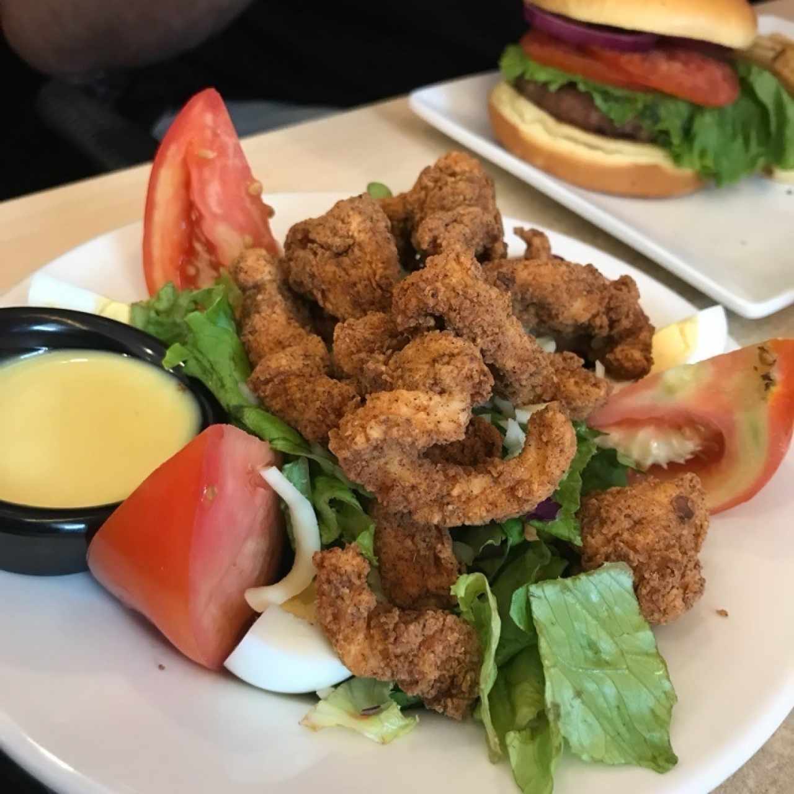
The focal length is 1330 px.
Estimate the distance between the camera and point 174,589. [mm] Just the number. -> 371
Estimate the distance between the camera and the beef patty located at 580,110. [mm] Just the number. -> 693
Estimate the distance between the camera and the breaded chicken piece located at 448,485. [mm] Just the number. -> 388
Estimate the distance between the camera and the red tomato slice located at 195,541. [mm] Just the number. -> 371
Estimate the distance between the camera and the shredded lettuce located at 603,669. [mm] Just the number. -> 375
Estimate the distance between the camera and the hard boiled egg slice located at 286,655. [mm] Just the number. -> 377
